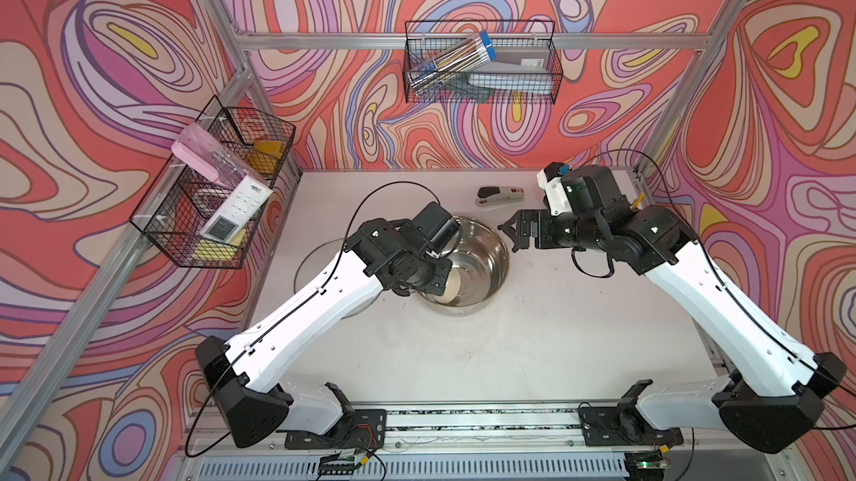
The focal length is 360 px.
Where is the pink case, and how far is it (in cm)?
(221, 161), 73.4 cm
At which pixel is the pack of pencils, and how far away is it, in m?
(479, 50), 0.791 m
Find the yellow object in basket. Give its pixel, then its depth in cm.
(264, 156), 79.0 cm
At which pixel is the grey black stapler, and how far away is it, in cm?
(486, 196), 110.3 cm
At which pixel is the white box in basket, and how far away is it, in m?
(521, 69), 0.900 m
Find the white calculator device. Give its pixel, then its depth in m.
(226, 223), 0.704 m
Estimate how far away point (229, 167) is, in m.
0.75
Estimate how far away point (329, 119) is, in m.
1.11
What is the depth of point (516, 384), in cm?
79.8
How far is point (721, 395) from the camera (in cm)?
49.0
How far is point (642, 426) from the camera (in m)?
0.65
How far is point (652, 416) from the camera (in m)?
0.63
